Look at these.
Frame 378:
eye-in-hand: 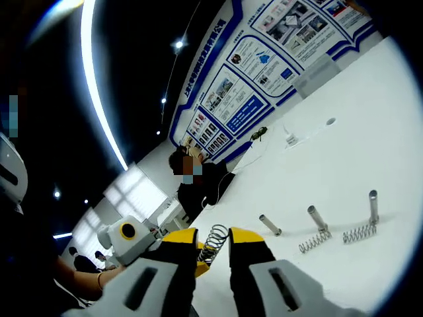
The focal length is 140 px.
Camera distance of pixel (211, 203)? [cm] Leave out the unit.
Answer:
69
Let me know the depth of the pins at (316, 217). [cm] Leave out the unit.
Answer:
14
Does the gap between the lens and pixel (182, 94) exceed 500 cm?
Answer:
nope
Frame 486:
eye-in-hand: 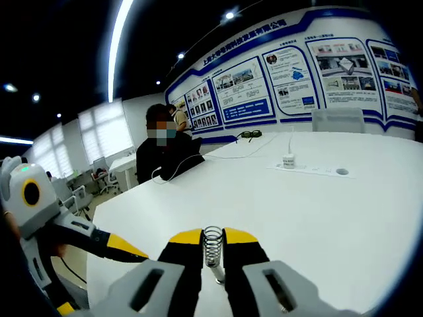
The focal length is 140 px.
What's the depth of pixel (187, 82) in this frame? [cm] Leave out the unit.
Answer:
320
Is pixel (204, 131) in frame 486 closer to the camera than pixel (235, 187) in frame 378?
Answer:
nope
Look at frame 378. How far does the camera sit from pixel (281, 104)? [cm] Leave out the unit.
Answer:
193
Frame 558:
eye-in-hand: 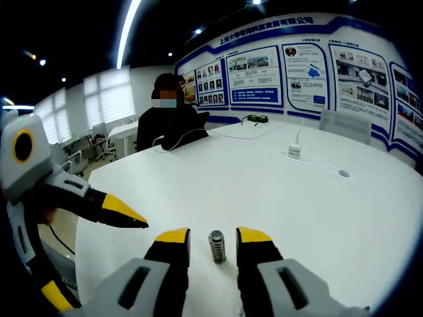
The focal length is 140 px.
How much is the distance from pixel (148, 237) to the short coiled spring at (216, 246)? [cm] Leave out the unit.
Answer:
12
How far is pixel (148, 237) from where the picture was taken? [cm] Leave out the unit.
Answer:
18
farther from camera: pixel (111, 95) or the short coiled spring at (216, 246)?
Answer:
pixel (111, 95)
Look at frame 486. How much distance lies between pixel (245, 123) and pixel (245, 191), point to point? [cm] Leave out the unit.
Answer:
239
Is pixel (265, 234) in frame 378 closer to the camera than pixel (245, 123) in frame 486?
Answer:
yep
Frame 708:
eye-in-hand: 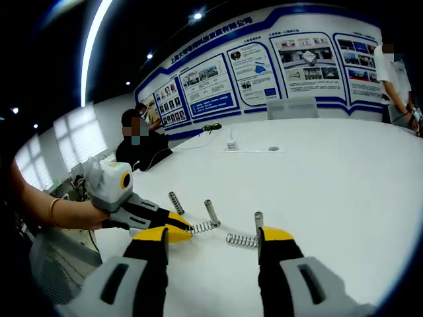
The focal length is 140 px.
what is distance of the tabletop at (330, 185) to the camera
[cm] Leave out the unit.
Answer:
22
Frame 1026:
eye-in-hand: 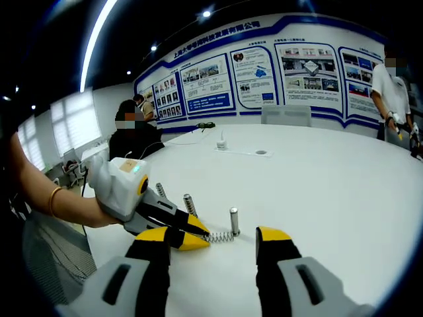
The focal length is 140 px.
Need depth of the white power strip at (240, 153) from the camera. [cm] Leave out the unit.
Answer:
54
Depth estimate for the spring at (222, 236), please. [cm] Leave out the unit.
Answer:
21
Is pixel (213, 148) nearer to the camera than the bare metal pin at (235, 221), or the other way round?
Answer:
bare metal pin at (235, 221)
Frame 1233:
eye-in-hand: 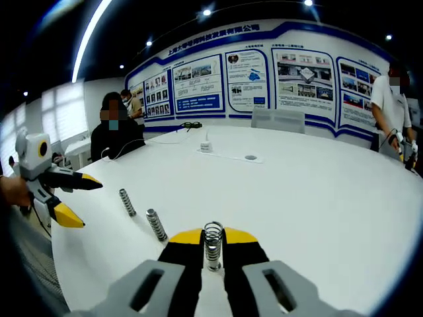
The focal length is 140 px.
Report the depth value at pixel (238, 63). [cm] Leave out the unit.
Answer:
177
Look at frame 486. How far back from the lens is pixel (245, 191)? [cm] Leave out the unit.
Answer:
33
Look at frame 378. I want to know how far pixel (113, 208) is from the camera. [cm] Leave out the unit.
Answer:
357
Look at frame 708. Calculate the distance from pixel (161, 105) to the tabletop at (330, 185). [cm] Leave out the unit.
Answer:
395
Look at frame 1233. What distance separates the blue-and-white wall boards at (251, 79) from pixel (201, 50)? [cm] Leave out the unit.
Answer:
114
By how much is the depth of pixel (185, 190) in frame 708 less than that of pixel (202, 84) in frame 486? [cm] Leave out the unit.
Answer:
246
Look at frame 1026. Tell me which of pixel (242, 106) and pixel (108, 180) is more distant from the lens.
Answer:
pixel (242, 106)
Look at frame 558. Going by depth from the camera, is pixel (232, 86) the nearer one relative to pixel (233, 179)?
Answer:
nope
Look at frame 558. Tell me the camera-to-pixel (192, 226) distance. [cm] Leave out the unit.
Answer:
20
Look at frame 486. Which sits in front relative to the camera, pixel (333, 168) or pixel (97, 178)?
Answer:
pixel (333, 168)
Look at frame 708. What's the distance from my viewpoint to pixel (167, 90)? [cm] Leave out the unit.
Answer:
298
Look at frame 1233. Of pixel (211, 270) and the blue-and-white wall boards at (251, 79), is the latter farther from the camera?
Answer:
yep
